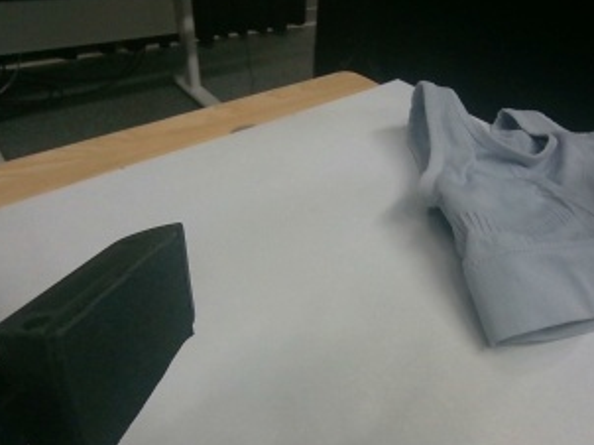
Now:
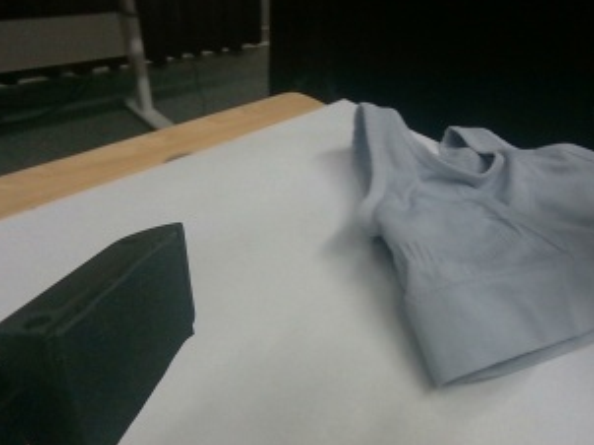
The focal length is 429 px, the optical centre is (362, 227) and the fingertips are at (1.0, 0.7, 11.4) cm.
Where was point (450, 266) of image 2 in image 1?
[508, 236]
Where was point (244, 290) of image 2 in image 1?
[310, 250]
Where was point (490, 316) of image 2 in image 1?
[544, 283]
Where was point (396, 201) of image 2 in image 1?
[454, 176]
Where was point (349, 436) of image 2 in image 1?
[397, 391]
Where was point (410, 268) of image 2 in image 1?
[469, 236]
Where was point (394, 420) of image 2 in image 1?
[446, 375]
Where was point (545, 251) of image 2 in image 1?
out of view
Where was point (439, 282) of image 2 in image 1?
[497, 250]
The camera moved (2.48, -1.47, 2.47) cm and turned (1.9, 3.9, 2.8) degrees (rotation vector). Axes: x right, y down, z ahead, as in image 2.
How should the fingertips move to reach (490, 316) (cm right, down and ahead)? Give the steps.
In image 1: (544, 283)
Lens distortion: small
With the camera's turn undone = (544, 283) rotated by (-1.9, -3.9, -2.8) degrees = (514, 288)
Shift in y = 288 - 316 = -28 px
Pixels from centre = 288 - 227 = 61 px
Depth = (focal length * move down - pixels from centre * move ahead) / shift = (429 * (-1.47) - 61 * 2.47) / (-28) = (-630.63 - 150.67) / (-28) = -781.3 / (-28) = 27.9 cm
Right of the camera = (x - centre x) * depth / focal length = (490 - 362) * 27.9 / 429 = 8.3 cm
Down from the camera = (y - centre y) * depth / focal length = (316 - 227) * 27.9 / 429 = 5.8 cm
Offset = (right, down, depth) - fingertips = (8.3, 5.8, 27.9) - (1.0, 0.7, 11.4) = (7.3, 5.1, 16.5) cm
Between the fingers? no
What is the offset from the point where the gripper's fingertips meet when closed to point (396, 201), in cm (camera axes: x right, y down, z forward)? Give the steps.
In image 1: (454, 176)
Lens distortion: small
With the camera's turn undone = (454, 176) rotated by (-1.9, -3.9, -2.8) degrees = (421, 187)
Shift in x = 421 - 396 = 25 px
Pixels from centre = 421 - 362 = 59 px
Depth = (focal length * move right - pixels from centre * move ahead) / shift = (429 * 2.48 - 59 * 2.47) / 25 = (1063.92 - 145.73) / 25 = 918.19 / 25 = 36.7 cm
Right of the camera = (x - centre x) * depth / focal length = (396 - 362) * 36.7 / 429 = 2.9 cm
Down from the camera = (y - centre y) * depth / focal length = (201 - 227) * 36.7 / 429 = -2.2 cm
Offset = (right, down, depth) - fingertips = (2.9, -2.2, 36.7) - (1.0, 0.7, 11.4) = (1.9, -2.9, 25.3) cm
Between the fingers? no
